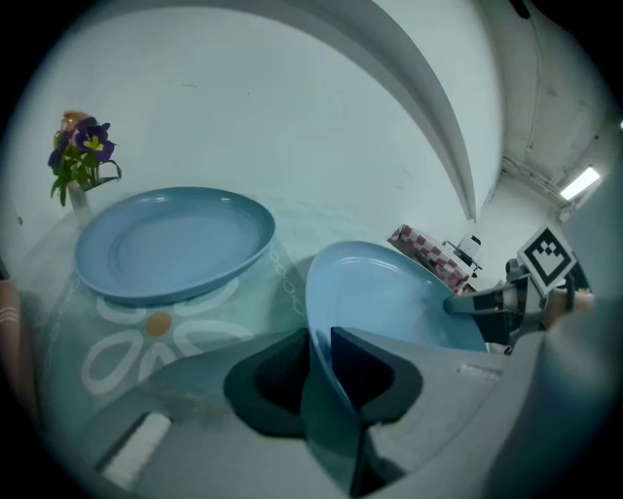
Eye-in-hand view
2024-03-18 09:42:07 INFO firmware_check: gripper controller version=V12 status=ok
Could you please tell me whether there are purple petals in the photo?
Yes, there are.
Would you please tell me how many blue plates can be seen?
Two blue plates.
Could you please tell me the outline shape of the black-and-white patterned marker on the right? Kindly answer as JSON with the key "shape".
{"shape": "square"}
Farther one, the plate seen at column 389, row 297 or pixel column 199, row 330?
the plate seen at column 389, row 297
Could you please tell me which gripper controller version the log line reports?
Version V12.
